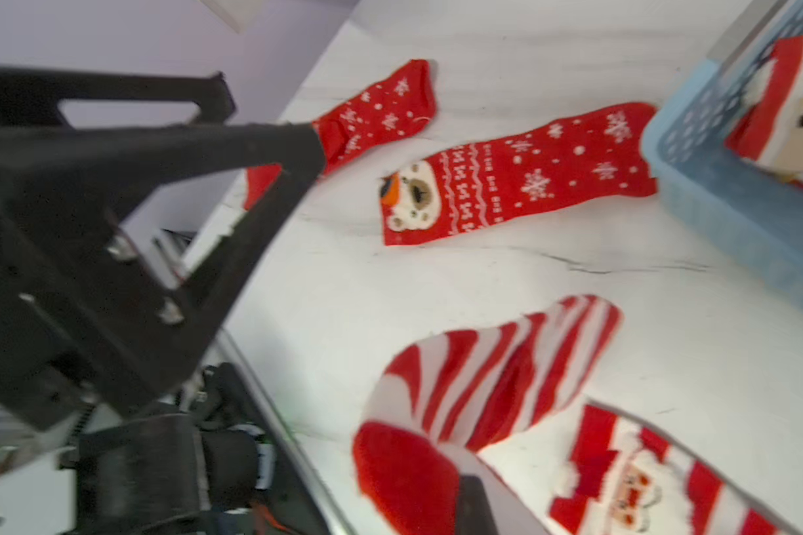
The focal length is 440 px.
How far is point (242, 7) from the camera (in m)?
0.35
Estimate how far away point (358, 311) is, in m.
0.41
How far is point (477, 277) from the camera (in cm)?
37.2
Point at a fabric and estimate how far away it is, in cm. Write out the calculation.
Position in the image: (477, 185)
Edges: (511, 136), (528, 214)
Size in the image = √((528 − 511)² + (214 − 136)²) = 80 px
Actual size ≈ 6.5 cm
Distance = focal length × actual size ÷ size in the image = 440 × 6.5 ÷ 80 = 35.8 cm
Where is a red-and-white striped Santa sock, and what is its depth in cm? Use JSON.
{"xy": [674, 526], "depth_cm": 26.0}
